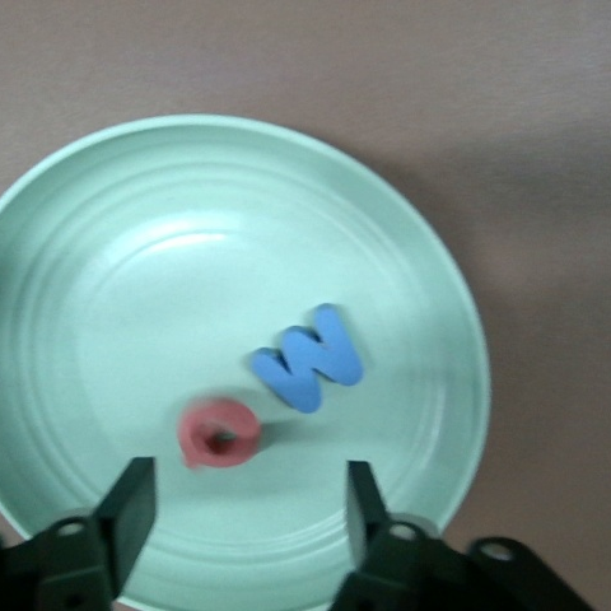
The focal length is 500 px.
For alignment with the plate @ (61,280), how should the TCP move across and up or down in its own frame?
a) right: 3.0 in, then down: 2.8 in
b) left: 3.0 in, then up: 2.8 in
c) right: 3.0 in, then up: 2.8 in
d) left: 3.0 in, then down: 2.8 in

b

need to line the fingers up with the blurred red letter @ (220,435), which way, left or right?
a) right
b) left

b

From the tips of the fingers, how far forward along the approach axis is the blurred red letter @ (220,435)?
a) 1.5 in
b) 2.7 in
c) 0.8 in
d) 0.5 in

a

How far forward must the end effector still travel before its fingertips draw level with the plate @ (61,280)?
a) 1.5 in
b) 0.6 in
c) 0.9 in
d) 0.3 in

a

